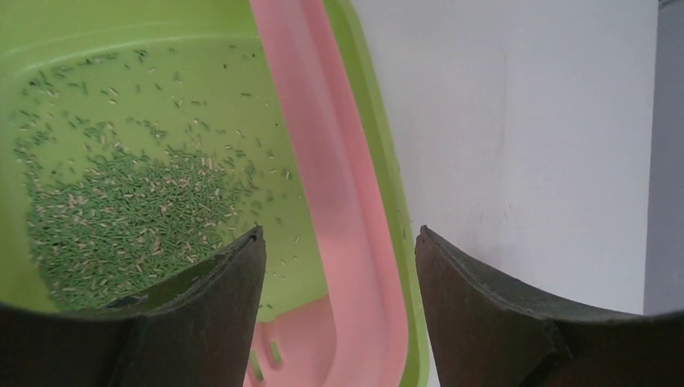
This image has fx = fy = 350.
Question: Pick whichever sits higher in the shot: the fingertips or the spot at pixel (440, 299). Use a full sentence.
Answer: The fingertips are higher in the shot.

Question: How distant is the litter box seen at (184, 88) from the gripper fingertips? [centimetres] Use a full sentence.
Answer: The gap between the jaw tips and the litter box seen at (184, 88) is about 20.3 cm.

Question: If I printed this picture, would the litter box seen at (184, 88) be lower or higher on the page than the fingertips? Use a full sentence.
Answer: In the picture, the litter box seen at (184, 88) appears higher than the fingertips.

